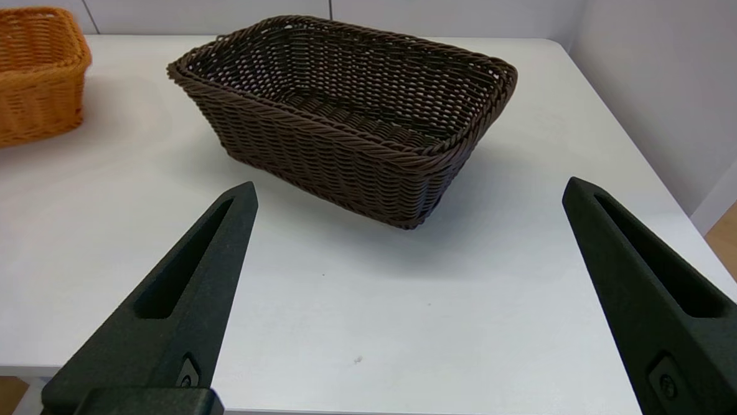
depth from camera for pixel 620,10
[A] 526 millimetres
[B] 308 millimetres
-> A
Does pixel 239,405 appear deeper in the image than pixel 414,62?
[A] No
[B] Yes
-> A
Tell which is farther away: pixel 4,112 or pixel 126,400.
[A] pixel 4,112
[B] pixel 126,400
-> A
